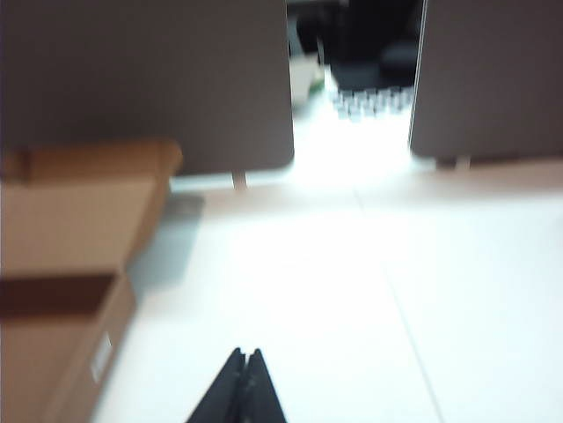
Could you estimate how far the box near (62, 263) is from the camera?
47.1 cm.
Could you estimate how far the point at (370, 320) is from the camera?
44.9 cm.
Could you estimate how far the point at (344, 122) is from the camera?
93.6 cm.
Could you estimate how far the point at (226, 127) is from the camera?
64.5 cm.
